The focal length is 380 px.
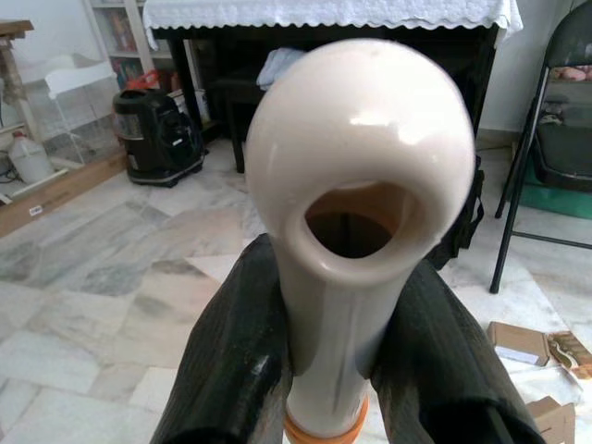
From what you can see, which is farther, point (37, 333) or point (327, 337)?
point (37, 333)

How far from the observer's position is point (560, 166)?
34.17 inches

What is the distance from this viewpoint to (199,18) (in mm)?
1415

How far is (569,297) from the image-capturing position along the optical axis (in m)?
1.026

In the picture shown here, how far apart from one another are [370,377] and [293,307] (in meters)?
0.031

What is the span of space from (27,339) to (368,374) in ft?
4.030

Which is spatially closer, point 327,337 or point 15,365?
point 327,337

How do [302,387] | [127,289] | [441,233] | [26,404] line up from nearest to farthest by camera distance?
[441,233]
[302,387]
[26,404]
[127,289]

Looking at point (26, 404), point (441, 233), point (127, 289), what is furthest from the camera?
point (127, 289)

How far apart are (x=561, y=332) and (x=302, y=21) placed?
119.2 centimetres

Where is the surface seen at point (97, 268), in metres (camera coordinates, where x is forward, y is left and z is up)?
(1.229, 0.665, -0.157)

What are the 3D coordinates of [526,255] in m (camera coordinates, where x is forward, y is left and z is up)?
(1.168, -0.703, -0.108)

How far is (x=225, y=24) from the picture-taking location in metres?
1.385

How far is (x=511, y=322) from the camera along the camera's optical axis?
0.968 m

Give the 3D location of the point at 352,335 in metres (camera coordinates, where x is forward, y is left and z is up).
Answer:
(0.064, -0.009, -0.020)

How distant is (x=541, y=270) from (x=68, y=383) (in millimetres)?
1309

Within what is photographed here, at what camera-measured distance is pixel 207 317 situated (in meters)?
0.069

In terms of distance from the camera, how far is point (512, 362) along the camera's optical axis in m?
0.879

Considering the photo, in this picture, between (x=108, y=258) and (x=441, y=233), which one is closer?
(x=441, y=233)

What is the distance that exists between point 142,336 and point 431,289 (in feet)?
3.493

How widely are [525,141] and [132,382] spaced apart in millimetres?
1167

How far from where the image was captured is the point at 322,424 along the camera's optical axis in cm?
9.4

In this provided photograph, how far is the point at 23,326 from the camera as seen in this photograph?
1.043 m
